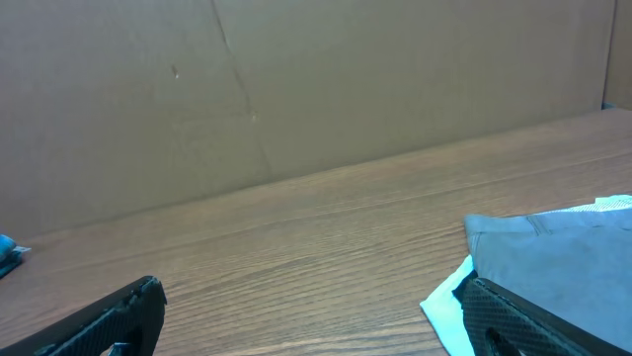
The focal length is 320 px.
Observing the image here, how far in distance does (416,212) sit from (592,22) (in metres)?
0.482

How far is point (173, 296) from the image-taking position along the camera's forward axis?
1.334 ft

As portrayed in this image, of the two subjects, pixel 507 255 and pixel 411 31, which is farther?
pixel 411 31

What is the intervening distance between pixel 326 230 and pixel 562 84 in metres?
0.538

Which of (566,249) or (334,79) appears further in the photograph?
(334,79)

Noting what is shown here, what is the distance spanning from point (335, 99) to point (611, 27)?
1.645 ft

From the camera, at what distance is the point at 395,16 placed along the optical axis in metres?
0.538

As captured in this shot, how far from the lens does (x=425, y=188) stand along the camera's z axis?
0.500 meters

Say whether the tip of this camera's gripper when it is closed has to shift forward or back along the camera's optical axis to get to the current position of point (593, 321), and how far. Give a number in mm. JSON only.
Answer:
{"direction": "forward", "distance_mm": 152}

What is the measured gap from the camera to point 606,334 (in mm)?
236

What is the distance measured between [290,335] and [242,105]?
41.2cm

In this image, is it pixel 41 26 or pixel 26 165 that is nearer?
pixel 41 26

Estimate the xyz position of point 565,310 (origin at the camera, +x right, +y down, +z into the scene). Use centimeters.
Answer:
(20.7, 10.9, 26.1)

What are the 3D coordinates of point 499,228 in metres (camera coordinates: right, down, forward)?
(0.212, 0.060, 0.364)

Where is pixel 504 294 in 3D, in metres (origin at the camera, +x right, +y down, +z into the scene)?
(0.047, 0.029, 0.079)

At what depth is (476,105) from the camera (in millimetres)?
611

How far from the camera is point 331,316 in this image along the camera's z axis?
32.2 cm

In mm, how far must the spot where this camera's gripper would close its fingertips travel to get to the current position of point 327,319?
249

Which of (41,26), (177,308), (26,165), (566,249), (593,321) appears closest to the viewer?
(593,321)

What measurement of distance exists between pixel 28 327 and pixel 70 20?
1.505 ft

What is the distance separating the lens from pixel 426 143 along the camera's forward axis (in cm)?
64.0

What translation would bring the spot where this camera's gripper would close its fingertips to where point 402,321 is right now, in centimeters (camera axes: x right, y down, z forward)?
(8.3, 10.0, 20.2)

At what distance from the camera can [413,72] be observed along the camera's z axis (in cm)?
58.0

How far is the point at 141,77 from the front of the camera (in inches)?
21.87

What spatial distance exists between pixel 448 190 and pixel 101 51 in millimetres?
608

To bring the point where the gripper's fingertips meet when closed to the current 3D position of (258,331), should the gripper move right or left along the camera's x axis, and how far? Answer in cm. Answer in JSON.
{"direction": "left", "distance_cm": 5.6}

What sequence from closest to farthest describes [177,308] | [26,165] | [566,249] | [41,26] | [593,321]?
[593,321], [566,249], [177,308], [41,26], [26,165]
